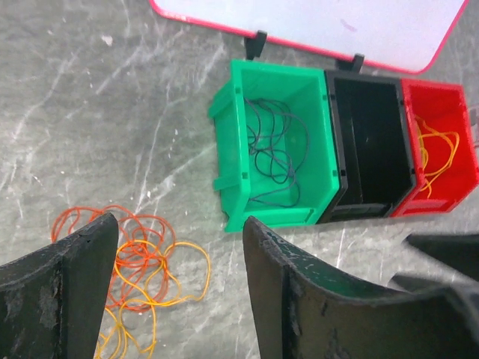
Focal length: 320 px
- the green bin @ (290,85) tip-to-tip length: 18.4 centimeters
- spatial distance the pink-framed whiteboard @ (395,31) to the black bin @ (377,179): 20.4 centimeters
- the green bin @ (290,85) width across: 13.1 centimeters
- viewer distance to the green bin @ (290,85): 38.9 centimeters
